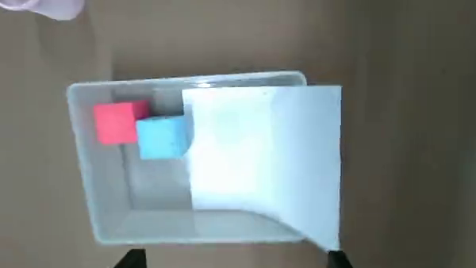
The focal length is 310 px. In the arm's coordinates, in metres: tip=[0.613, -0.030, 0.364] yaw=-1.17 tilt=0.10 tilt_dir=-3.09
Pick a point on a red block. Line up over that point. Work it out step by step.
Red block: at (120, 120)
Spot straight below the gripper: (261, 137)
Offset right in the picture: about -0.207 m
Offset up in the picture: about 0.034 m
Picture right, in the arm's axes = (cos(yaw), sin(yaw)) = (cos(-1.17), sin(-1.17)) = (0.390, -0.921)
Picture up, in the arm's axes = (-sin(yaw), cos(yaw)) = (0.921, 0.390)
Move = offset right * picture right + offset up * picture up = -0.207 * (0.390, -0.921) + 0.034 * (0.921, 0.390) = (-0.049, 0.204) m
New position = tip + move = (0.613, -0.030) + (-0.049, 0.204) = (0.564, 0.174) m
Length of the move = sqrt((-0.049)^2 + 0.204^2) = 0.210 m
Lined up to begin with (within 0.02 m)? 0.210 >= 0.02, so no
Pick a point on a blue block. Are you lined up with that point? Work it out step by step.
Blue block: at (163, 135)
Spot straight below the gripper: (261, 137)
Offset right in the picture: about -0.144 m
Offset up in the picture: about 0.011 m
Picture right, in the arm's axes = (cos(yaw), sin(yaw)) = (cos(-1.17), sin(-1.17)) = (0.390, -0.921)
Picture up, in the arm's axes = (-sin(yaw), cos(yaw)) = (0.921, 0.390)
Move = offset right * picture right + offset up * picture up = -0.144 * (0.390, -0.921) + 0.011 * (0.921, 0.390) = (-0.046, 0.137) m
New position = tip + move = (0.613, -0.030) + (-0.046, 0.137) = (0.567, 0.107) m
Length of the move = sqrt((-0.046)^2 + 0.137^2) = 0.145 m
Lined up (within 0.02 m)? 0.145 >= 0.02, so no
